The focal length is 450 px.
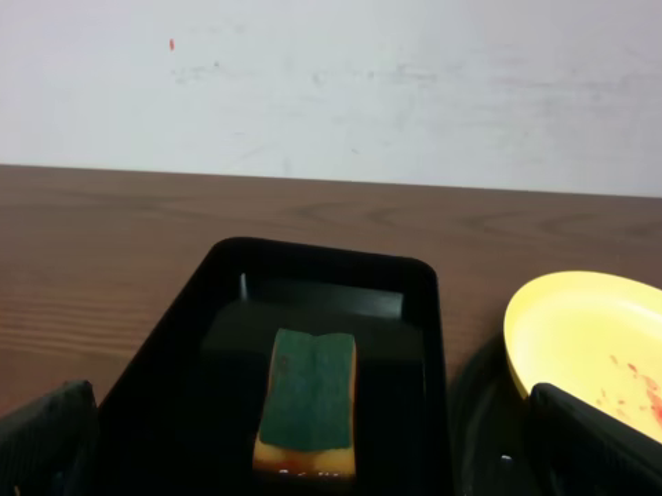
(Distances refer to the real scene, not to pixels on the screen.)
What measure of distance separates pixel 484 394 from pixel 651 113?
18.59 inches

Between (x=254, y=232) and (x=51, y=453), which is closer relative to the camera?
(x=51, y=453)

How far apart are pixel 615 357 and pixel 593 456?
296mm

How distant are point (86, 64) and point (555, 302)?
0.580 meters

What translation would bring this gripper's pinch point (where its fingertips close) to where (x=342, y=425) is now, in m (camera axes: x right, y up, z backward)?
(0.011, -0.064, -0.153)

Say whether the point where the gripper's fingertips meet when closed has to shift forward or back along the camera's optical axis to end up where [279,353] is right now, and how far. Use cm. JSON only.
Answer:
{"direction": "forward", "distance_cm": 19.3}

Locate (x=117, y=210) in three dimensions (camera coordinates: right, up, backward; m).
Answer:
(-0.248, 0.044, -0.510)

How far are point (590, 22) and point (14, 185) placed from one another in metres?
0.721

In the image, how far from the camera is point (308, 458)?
23.5 cm

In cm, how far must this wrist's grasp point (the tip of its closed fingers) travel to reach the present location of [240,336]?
25.7

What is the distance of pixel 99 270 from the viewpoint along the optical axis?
406 millimetres

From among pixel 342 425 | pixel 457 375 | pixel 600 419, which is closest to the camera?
pixel 600 419

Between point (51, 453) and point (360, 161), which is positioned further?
point (360, 161)

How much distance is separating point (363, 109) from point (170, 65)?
0.800 feet

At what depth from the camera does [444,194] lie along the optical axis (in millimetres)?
593

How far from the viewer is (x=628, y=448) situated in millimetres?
69

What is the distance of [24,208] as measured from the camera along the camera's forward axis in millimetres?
500

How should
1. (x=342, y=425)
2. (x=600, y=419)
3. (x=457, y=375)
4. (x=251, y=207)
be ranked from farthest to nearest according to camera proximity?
(x=251, y=207) > (x=457, y=375) > (x=342, y=425) > (x=600, y=419)

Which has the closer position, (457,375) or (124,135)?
(457,375)

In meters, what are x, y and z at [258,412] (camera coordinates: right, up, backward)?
(-0.046, -0.105, -0.283)

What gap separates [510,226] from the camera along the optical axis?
1.738 ft

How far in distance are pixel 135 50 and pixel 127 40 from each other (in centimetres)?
1.3

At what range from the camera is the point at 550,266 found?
457 millimetres

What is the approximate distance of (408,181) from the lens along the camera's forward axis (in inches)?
24.23

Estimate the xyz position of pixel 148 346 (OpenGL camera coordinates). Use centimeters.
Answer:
(-11.6, -6.3, -27.9)

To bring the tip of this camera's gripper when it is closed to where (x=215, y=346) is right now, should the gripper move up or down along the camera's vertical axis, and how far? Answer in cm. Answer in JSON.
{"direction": "down", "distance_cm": 3.9}

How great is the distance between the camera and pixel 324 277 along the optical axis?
0.391 metres
